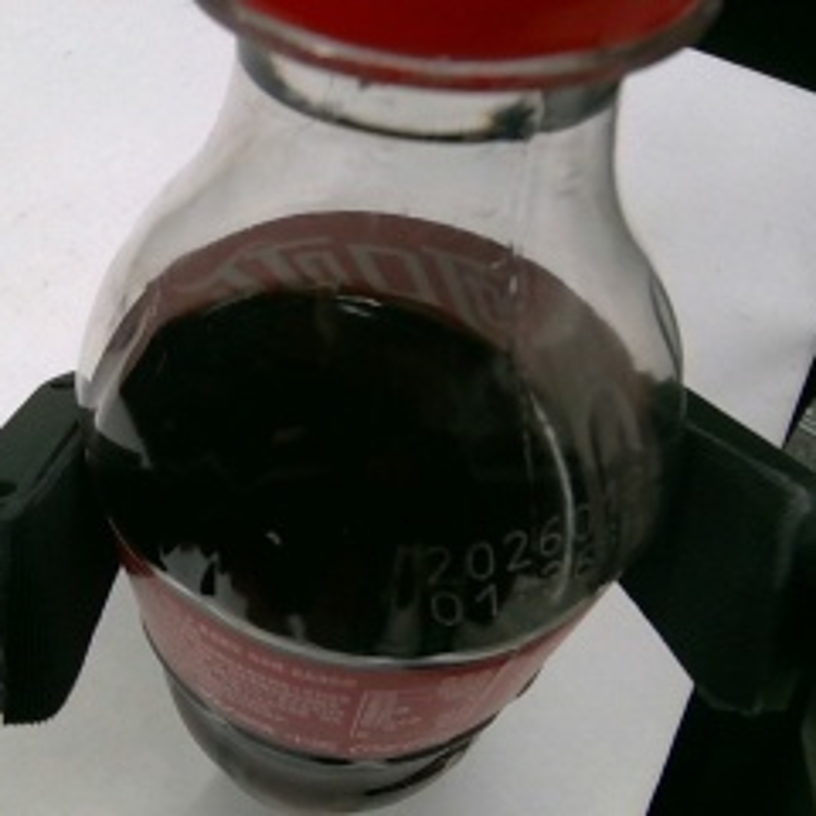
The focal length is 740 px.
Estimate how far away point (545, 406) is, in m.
0.067
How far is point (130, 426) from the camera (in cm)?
7.6
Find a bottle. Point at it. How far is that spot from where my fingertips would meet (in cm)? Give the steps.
Where the fingertips would meet: pixel (368, 421), depth ≈ 11.2 cm
Bottle: pixel (379, 389), depth ≈ 6.5 cm
Ahead = object depth − fingertip depth = 6.5 − 11.2 = -4.7 cm
Right of the fingertips ≈ -0.3 cm
Down from the fingertips ≈ -0.4 cm
Distance = √(ahead² + right² + down²) = √((-4.7)² + (-0.3)² + (-0.4)²) = 4.7 cm
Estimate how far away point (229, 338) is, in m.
0.068
